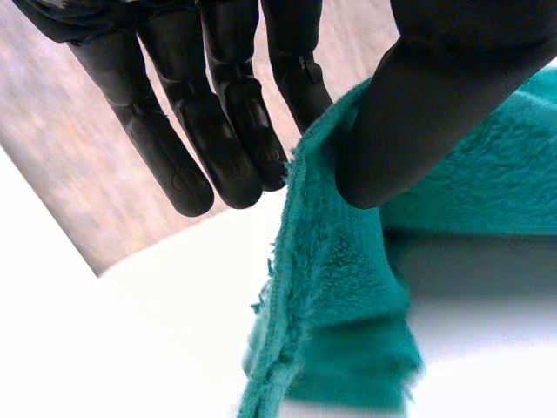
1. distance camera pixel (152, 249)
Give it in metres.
0.579
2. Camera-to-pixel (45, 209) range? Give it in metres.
0.538
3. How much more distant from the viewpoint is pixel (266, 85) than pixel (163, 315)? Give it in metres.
0.169
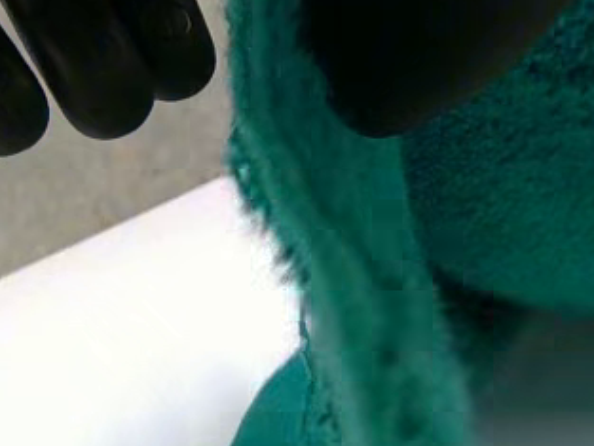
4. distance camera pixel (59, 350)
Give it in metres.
0.503
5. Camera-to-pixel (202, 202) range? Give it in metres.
0.620
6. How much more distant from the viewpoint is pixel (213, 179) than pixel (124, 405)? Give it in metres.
0.224
